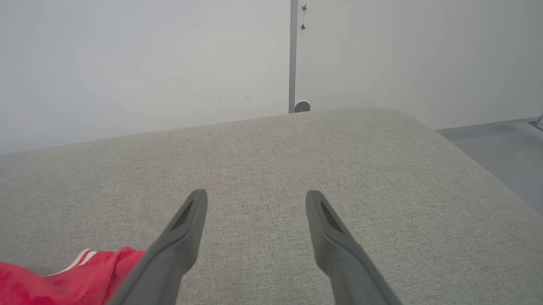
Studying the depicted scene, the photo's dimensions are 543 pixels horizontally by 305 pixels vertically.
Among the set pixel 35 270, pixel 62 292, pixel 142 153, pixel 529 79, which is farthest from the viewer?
pixel 529 79

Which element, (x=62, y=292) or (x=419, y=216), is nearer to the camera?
(x=62, y=292)

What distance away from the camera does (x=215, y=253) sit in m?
0.213

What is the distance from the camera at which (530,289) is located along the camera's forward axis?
7.70 inches

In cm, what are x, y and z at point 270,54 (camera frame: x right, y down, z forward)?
(-0.1, -21.2, 55.1)

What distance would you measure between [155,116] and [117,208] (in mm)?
363

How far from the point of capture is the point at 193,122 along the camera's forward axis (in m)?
0.597

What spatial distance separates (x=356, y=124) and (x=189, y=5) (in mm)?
368

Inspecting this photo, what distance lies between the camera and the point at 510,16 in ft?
2.368

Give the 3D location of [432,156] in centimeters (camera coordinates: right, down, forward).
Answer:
(20.5, 0.5, 33.6)

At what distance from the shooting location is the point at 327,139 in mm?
356

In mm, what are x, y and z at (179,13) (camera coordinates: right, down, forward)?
(-171, -260, 459)

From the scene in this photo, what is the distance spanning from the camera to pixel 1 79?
43.6 centimetres

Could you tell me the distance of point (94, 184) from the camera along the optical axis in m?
0.277

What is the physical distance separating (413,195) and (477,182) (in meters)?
0.086

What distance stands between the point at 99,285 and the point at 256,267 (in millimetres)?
110

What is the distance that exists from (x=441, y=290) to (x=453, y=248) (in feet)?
0.147

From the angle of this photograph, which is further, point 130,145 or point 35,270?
point 130,145

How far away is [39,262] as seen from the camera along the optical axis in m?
0.201

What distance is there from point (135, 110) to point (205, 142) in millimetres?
294

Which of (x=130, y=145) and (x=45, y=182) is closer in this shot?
(x=45, y=182)

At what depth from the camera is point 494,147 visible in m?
1.029

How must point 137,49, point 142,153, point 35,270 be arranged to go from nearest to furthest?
1. point 35,270
2. point 142,153
3. point 137,49
